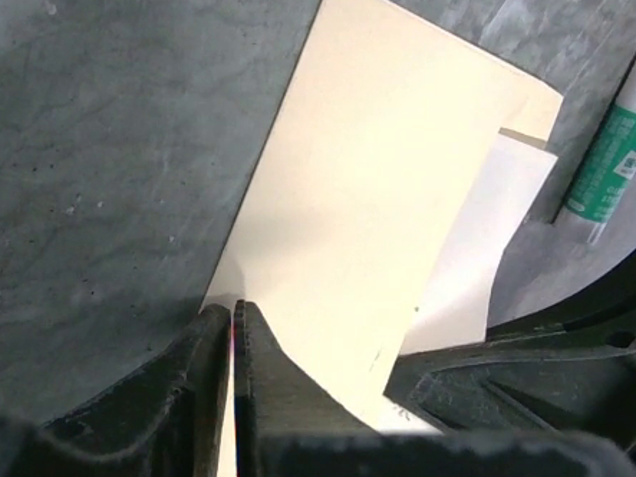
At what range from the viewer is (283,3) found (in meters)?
0.116

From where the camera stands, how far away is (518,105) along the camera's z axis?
0.197 m

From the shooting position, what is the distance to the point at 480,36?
6.73 inches

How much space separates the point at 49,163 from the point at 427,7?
0.311ft

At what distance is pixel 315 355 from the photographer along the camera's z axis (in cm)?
18.7

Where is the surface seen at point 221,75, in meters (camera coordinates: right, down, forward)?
(-0.018, -0.030, 0.114)

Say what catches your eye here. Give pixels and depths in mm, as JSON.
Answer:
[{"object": "envelope", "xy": [362, 177], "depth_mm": 159}]

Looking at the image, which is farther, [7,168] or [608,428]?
[608,428]

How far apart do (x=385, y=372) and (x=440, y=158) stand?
0.277 feet

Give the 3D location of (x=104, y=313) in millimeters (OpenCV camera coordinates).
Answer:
(-44, 15, 123)

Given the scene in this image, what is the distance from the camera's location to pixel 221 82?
11.5 cm

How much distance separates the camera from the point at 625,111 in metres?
0.263

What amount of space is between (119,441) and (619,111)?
255mm

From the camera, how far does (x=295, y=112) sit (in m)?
0.132

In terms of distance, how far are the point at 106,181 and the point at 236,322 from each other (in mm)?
44

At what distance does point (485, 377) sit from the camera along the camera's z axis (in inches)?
8.93

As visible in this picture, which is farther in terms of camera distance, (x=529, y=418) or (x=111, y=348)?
(x=529, y=418)
